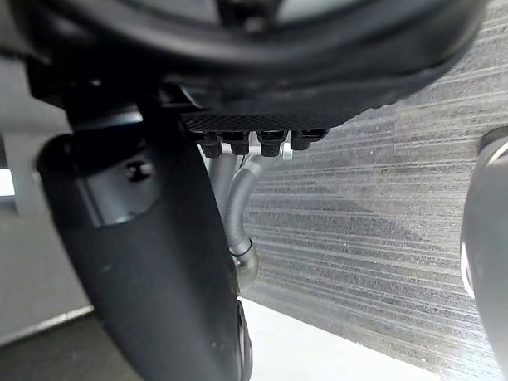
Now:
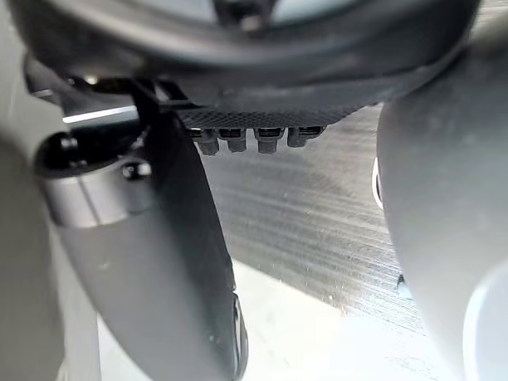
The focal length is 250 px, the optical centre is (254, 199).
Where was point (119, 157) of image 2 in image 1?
on the gripper
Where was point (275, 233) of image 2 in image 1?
[342, 287]
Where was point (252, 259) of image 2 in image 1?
[319, 319]
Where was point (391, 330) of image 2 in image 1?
out of view
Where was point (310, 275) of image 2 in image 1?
[392, 333]
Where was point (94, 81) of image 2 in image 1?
on the gripper
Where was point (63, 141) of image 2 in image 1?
on the gripper
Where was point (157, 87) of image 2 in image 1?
on the gripper
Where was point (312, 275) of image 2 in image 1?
[395, 333]
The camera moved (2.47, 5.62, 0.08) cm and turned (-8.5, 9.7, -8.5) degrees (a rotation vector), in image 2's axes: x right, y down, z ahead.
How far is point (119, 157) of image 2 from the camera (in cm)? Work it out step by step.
Same point in image 1: it moves with the camera, so can't triangulate
Depth ≈ 5.2 cm
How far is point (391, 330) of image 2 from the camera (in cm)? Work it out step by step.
Same point in image 1: out of view, so can't triangulate
Depth ≈ 59.6 cm
